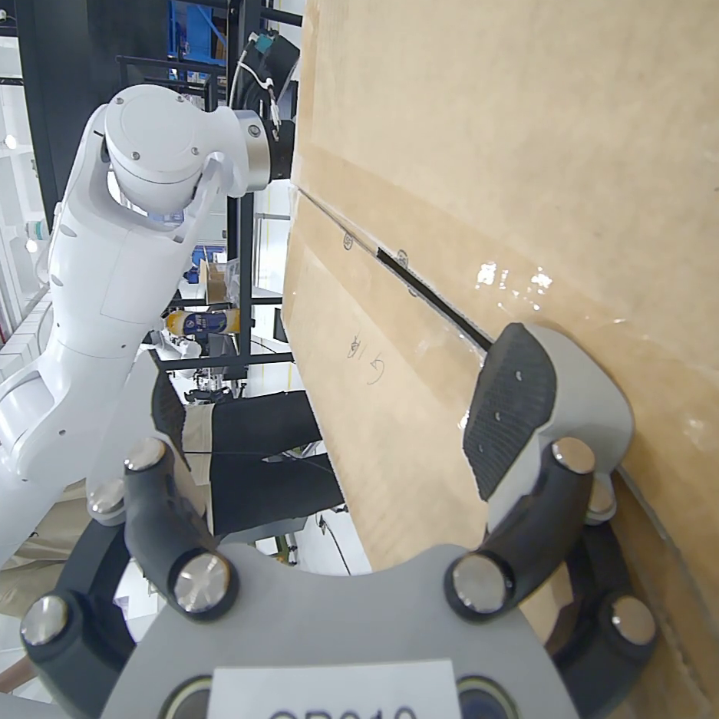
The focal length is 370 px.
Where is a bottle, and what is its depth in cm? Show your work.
Pixel: (183, 323)
Endpoints: (166, 324), (238, 322)
Span in the image = √((238 - 166)² + (324 - 322)²) = 72 px
True span ≈ 15.9 cm
Distance from the camera = focal length × true span / span in the image = 370 × 15.9 / 72 = 81.7 cm
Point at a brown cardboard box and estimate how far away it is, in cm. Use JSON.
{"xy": [637, 169], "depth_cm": 7.2}
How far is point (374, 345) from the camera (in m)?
0.177
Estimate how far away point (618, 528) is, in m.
0.078
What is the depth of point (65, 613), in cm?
5.8
